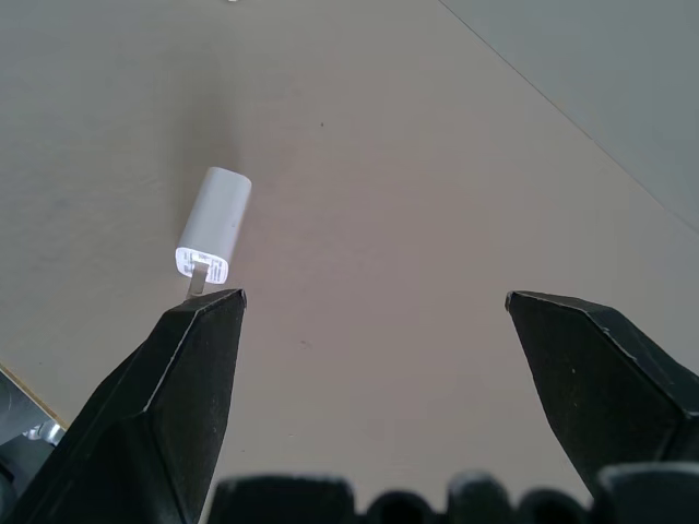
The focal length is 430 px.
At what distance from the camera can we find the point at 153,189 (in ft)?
0.766

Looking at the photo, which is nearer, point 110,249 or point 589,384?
point 589,384

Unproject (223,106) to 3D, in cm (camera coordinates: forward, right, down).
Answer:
(26.8, -7.5, -9.7)

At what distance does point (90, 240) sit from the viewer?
216 mm

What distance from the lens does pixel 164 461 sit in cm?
6.2

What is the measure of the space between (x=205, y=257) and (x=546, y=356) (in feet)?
0.504

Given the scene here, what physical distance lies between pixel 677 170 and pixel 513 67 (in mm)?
160

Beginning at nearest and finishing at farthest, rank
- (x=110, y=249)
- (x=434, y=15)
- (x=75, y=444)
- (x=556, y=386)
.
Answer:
(x=75, y=444) → (x=556, y=386) → (x=110, y=249) → (x=434, y=15)

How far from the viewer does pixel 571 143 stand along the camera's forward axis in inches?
15.12

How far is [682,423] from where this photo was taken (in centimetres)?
5.7

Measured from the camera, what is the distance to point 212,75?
0.901 ft

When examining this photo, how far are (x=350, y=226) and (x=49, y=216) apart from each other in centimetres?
16.1

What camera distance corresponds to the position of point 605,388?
2.73 inches

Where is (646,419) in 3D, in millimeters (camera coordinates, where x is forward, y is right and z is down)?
(62, 44, 23)

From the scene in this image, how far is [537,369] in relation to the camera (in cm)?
9.0

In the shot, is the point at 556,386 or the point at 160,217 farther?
the point at 160,217

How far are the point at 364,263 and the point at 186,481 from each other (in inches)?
7.84

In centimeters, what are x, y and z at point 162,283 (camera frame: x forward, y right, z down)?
(22.0, -9.3, 1.1)

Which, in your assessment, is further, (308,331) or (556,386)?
(308,331)

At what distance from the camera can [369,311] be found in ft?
0.818

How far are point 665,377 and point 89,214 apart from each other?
24.1 centimetres

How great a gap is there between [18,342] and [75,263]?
4.3cm

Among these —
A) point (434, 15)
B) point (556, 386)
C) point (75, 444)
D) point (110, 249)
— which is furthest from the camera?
point (434, 15)
